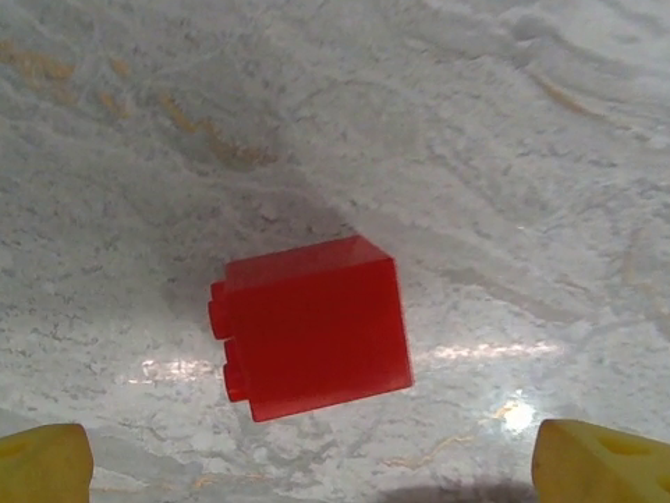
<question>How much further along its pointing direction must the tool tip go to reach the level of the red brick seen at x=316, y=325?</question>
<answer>3.4 centimetres</answer>
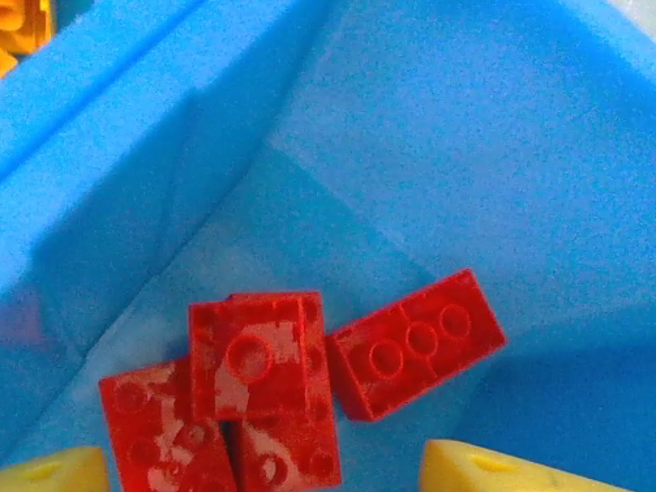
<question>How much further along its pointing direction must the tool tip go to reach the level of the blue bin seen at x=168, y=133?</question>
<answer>1.6 centimetres</answer>
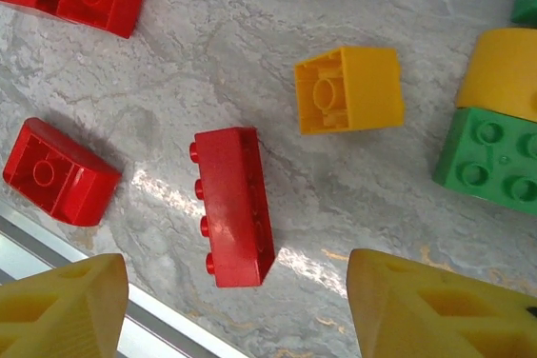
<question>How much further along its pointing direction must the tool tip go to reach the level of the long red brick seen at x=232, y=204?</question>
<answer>5.2 centimetres</answer>
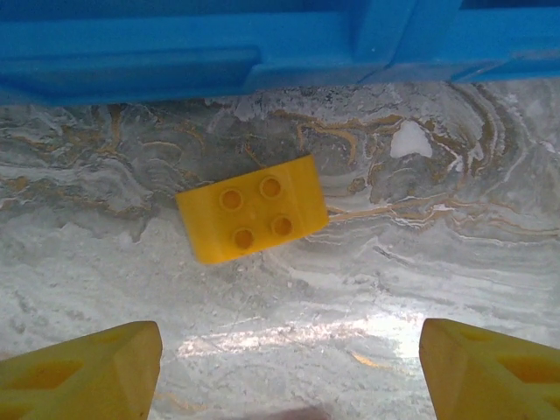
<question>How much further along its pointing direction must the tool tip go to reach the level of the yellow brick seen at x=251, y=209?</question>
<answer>5.5 centimetres</answer>
